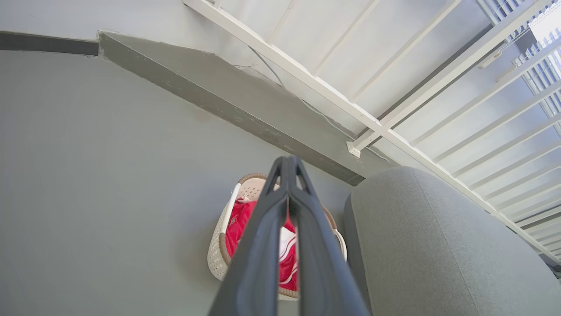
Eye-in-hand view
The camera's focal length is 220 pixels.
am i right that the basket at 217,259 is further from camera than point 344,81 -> No.
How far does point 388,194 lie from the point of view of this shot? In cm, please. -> ~61.7 centimeters.
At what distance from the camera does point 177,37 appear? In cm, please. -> ~72.3 centimeters.
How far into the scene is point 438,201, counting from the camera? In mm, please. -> ~546 millimeters.
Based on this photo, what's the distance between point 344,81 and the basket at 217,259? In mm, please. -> ~956 millimeters.
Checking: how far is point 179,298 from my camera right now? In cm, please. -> ~40.3 centimeters.
